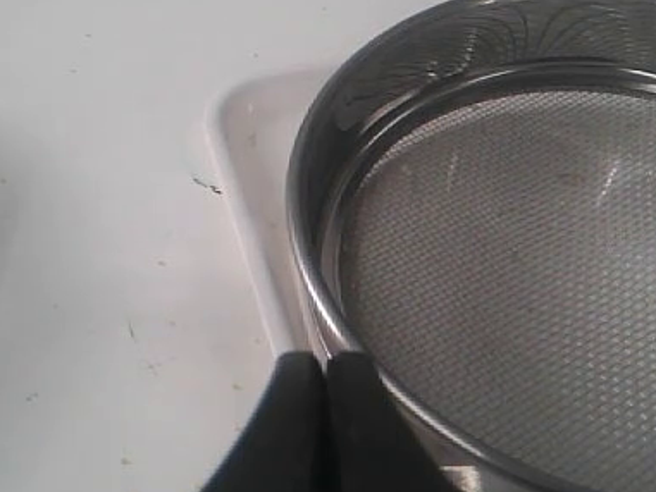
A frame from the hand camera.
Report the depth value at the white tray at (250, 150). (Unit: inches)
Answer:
About 13.2 inches
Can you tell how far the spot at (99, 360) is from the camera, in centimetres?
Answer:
About 27.2 centimetres
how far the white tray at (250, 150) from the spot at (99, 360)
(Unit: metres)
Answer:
About 0.106 metres
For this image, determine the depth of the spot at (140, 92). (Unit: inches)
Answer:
About 14.2 inches
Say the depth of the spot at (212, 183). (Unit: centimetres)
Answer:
About 32.5 centimetres
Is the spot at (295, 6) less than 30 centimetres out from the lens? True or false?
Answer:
False
